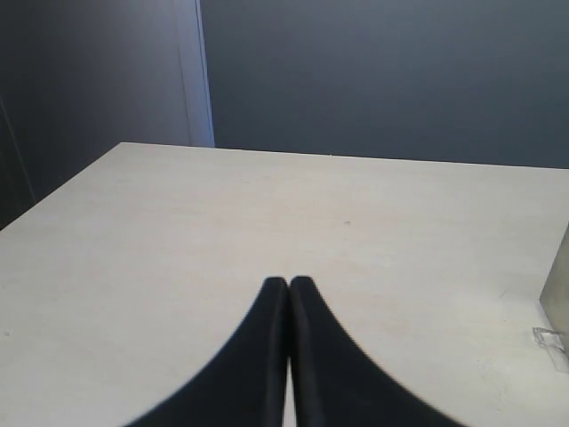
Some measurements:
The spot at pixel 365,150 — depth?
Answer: Approximately 103.9 cm.
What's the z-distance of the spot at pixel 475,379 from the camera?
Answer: Approximately 33.9 cm.
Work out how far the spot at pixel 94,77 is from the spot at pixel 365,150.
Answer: Approximately 68.1 cm.
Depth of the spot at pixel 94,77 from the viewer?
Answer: Approximately 107.6 cm.
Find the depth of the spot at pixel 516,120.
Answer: Approximately 95.0 cm.
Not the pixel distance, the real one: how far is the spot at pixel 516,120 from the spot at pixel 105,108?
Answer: Approximately 96.6 cm.
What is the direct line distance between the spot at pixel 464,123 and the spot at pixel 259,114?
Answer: Approximately 46.2 cm.
